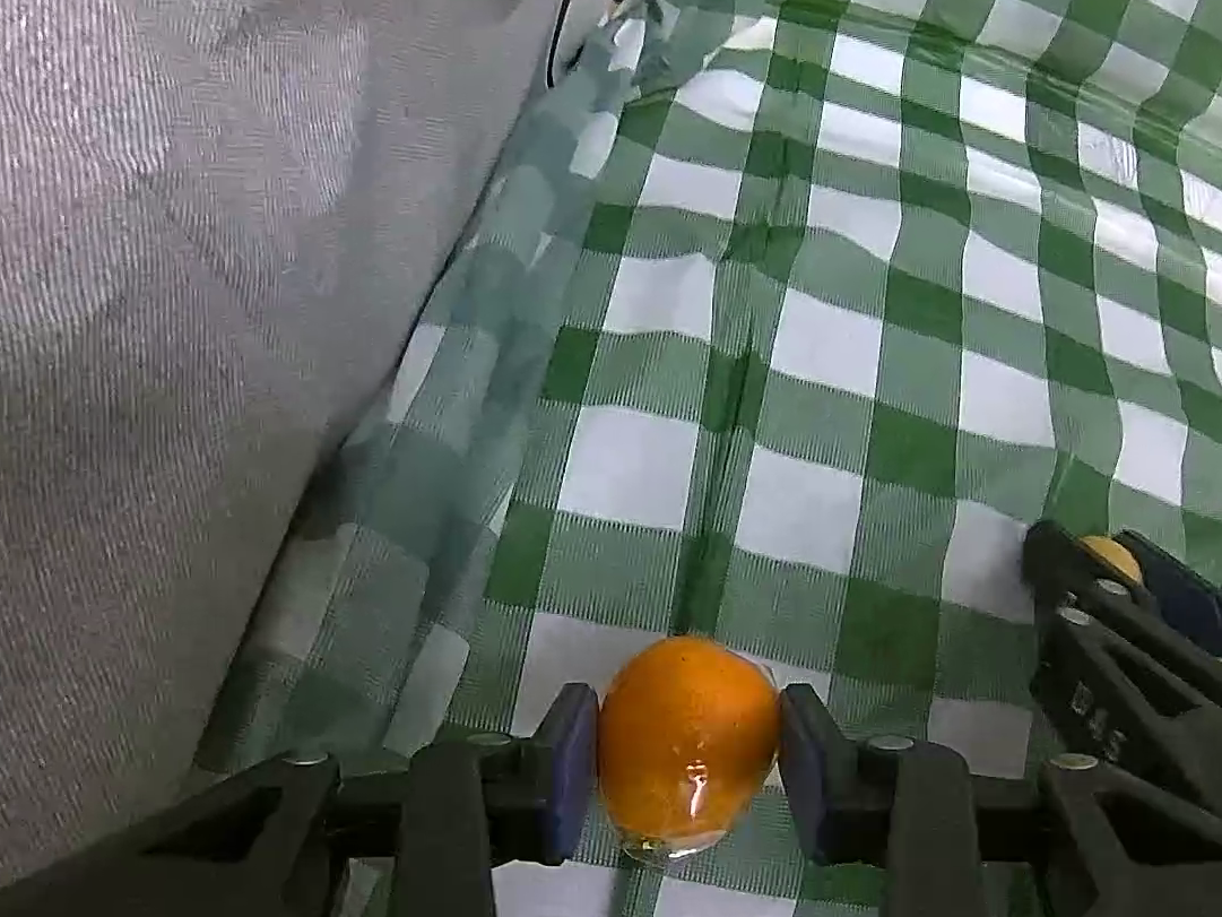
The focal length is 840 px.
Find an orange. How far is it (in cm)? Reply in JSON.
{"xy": [687, 727], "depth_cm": 13.3}
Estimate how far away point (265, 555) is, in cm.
14.4
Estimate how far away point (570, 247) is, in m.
0.242
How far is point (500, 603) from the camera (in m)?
0.199
